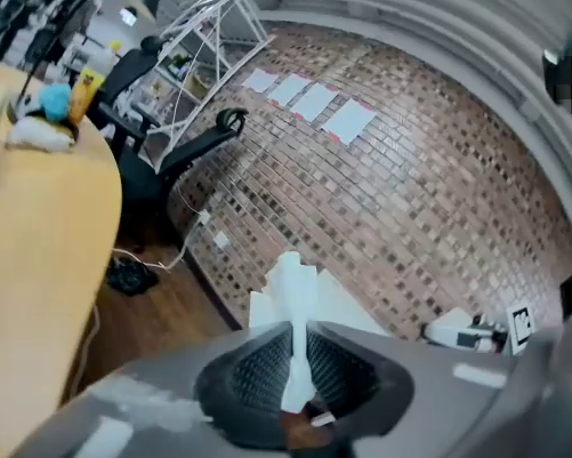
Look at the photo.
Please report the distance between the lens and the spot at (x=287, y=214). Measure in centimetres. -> 102.5
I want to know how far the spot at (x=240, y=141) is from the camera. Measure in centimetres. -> 121.0
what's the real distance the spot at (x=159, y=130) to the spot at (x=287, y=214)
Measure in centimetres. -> 145.4
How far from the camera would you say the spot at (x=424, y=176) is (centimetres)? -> 77.4
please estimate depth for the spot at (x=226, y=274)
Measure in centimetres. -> 113.1
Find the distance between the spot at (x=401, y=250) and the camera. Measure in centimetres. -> 79.1
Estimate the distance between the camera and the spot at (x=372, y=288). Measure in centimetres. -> 82.2
